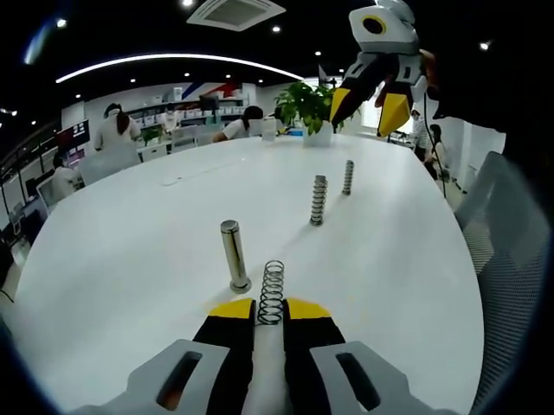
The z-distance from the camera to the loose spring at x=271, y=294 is 12.8 cm.
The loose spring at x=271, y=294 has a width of 1.6 cm.
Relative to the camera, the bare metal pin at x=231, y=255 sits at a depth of 11.5 cm.
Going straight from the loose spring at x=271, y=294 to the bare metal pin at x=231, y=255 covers 4.4 cm.
